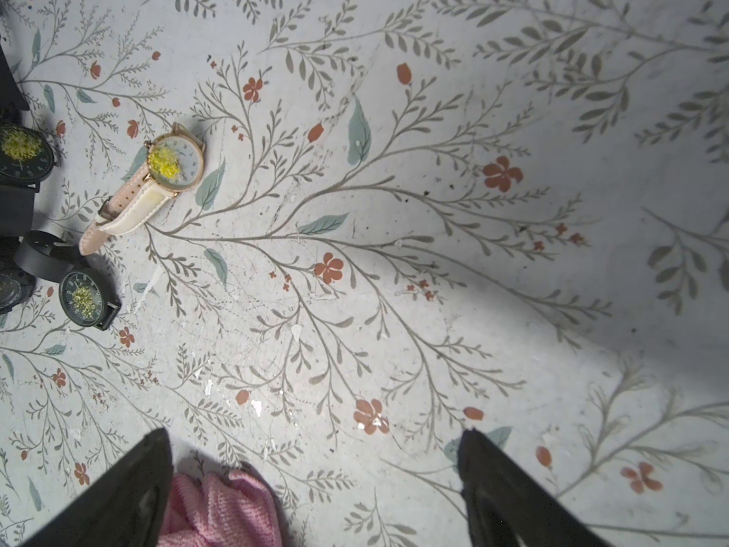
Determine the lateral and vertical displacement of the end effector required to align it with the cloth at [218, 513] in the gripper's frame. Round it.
left: 0.06 m and down: 0.11 m
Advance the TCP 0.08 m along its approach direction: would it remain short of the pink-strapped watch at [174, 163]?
yes
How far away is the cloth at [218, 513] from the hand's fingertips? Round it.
0.13 m
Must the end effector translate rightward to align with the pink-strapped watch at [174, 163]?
no
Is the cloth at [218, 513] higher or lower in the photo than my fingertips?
lower
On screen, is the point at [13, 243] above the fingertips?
yes
